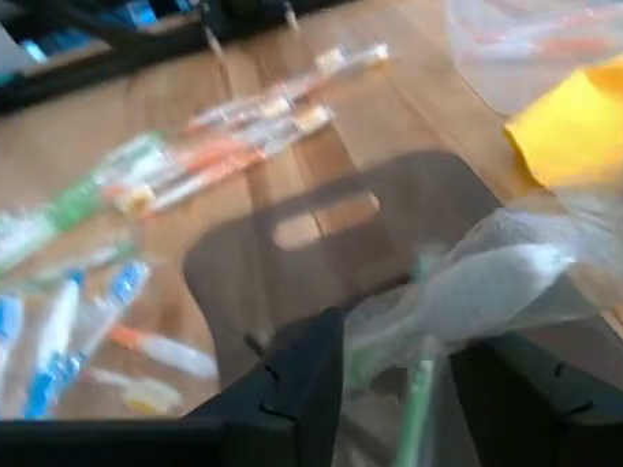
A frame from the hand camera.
### With 12 o'clock as straight ahead, which is closer to the direction of the toothbrush seen at (7, 313) for a viewer in front of the camera looking back at it: 3 o'clock or 9 o'clock?
3 o'clock

### If the camera wanted to lean toward the yellow cloth seen at (573, 131), which way would it lean, left or right?
right

